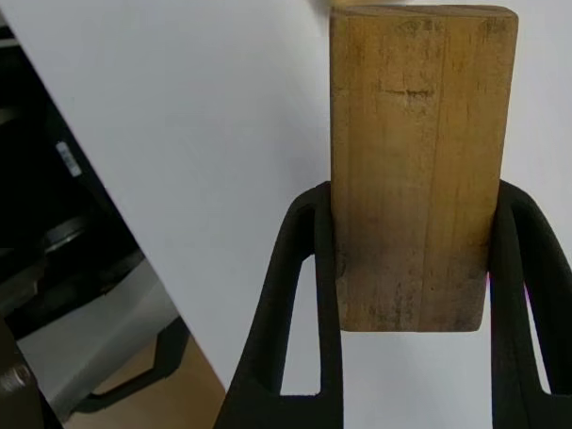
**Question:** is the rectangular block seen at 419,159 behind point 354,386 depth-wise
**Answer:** Nope.

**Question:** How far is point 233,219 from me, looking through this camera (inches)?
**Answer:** 10.9 in.

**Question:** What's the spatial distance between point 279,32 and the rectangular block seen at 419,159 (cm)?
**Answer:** 16.4 cm.

